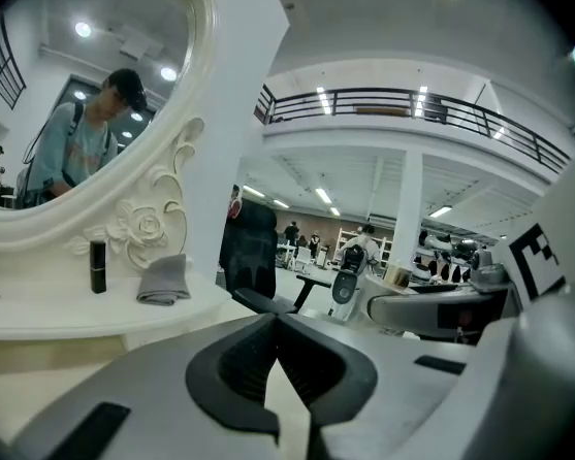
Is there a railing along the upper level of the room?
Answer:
Yes, a dark railing.
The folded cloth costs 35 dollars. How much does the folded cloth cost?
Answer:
The folded cloth costs 35 dollars.
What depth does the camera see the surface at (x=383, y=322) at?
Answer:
I'd estimate 11.8 cm.
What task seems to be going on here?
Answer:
Someone seems to be using a gripper to handle or tidy the small items on a vanity, though nothing is clearly held yet.
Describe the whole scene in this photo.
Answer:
A gripper is in front of a white vanity with an ornate, carved mirror, and a small black tube and a folded gray cloth sit on its top. The mirror reflects a person in a dark cap and a light top. Behind is a large, bright room with black chairs, several people, equipment and a railed upper level.
